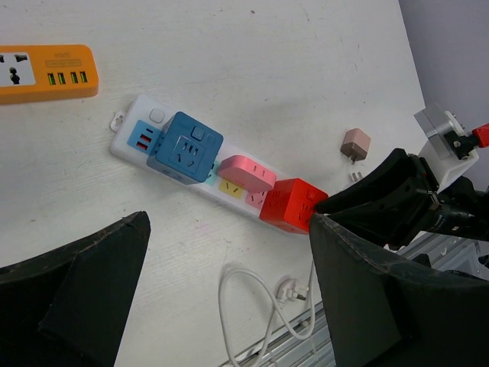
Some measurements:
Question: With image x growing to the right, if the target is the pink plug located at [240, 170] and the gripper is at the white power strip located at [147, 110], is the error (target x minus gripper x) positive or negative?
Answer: Positive.

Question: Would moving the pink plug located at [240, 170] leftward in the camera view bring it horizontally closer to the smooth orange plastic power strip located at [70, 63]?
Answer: Yes.

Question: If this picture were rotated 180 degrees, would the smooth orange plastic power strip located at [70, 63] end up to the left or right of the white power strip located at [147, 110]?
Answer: Right.

